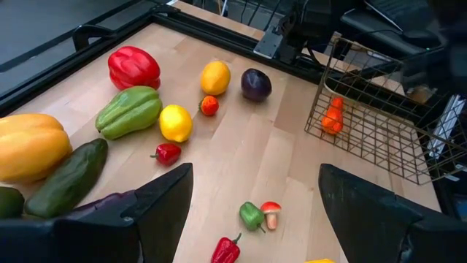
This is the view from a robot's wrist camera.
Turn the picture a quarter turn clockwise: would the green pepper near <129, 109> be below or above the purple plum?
Above.
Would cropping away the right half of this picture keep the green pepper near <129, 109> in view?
Yes.
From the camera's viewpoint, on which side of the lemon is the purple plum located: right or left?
Right.
